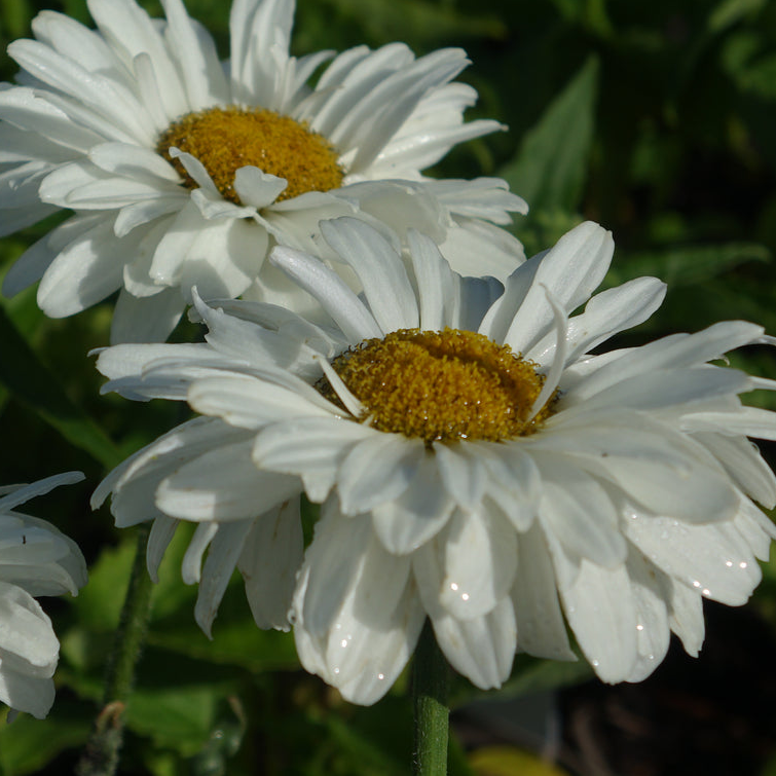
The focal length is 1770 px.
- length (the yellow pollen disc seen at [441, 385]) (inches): 1.2
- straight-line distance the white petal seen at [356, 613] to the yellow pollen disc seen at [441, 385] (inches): 1.2
